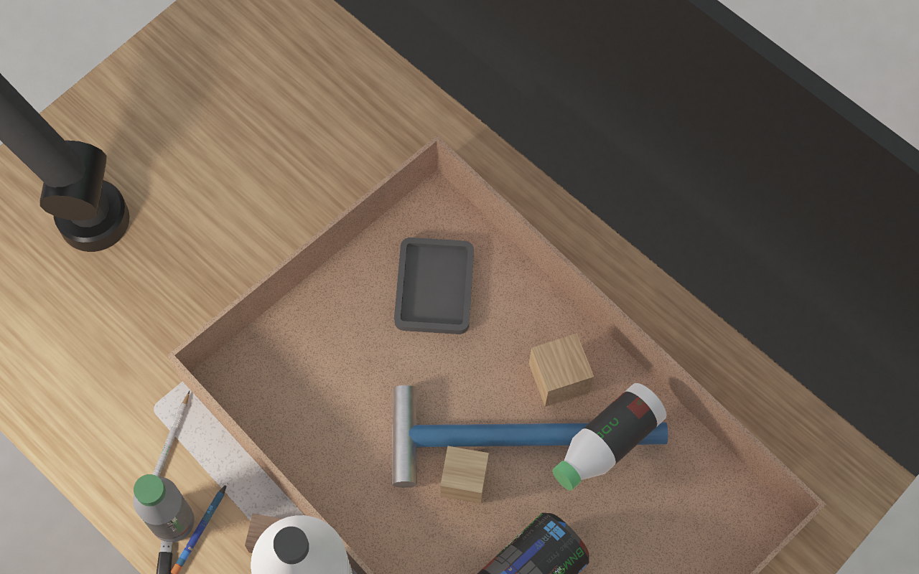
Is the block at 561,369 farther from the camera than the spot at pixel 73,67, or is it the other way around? spot at pixel 73,67
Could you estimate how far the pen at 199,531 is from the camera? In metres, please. 1.55
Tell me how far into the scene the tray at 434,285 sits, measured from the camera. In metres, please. 1.67
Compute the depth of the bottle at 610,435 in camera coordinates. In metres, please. 1.52
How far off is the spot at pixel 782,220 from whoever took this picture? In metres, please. 1.57
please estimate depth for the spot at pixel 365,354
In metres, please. 1.64
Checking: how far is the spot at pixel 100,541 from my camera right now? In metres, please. 2.49
